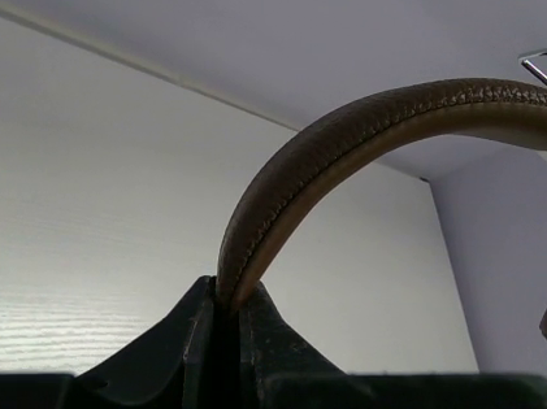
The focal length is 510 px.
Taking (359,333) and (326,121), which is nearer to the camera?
(326,121)

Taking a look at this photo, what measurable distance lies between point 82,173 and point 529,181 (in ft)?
2.287

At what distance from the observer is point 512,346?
0.798 m

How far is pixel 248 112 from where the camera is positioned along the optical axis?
664mm

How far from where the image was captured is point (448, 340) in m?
0.780

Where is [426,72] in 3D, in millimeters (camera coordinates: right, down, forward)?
(190, -164, 650)

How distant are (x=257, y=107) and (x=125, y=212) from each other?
0.897 ft

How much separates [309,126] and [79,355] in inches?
12.63

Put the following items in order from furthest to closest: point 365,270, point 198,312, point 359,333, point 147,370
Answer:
1. point 365,270
2. point 359,333
3. point 198,312
4. point 147,370

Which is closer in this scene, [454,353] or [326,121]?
[326,121]

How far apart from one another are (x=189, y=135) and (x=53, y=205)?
0.184 meters

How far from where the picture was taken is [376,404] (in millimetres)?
32

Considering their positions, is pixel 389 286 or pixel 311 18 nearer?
pixel 311 18

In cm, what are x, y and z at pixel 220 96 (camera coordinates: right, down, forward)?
(-6.6, -13.1, 62.5)

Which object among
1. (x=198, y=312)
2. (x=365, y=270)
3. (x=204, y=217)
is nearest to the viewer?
(x=198, y=312)

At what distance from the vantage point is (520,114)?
0.121 m

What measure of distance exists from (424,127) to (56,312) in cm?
33.9

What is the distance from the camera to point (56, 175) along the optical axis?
41.8 cm

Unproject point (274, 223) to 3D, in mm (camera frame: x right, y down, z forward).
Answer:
(0, 4, 115)

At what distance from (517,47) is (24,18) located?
548mm

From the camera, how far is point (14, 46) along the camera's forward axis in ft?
1.433

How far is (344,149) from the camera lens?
11.6 centimetres

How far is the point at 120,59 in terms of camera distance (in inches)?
20.63
